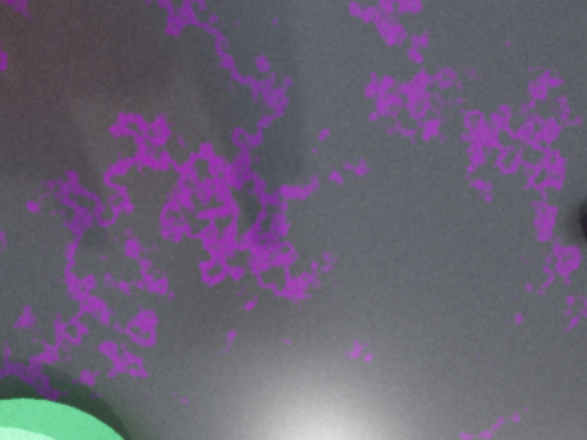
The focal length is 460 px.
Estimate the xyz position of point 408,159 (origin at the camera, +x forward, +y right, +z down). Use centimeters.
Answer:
(17.9, 4.1, -2.1)

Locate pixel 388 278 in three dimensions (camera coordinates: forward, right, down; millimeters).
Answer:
(178, 36, 23)

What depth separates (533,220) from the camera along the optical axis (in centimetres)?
18.5

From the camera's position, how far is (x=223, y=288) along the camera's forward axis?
0.17m

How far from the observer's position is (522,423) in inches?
7.29

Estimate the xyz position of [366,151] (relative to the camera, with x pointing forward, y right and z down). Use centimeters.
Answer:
(17.7, 2.6, -2.4)

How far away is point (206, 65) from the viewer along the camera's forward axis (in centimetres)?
17.0

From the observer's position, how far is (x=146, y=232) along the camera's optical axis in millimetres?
167

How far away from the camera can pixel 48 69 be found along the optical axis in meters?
0.16

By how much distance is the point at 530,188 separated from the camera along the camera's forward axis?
7.26 inches

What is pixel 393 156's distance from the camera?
0.584 feet

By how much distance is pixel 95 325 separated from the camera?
0.541ft
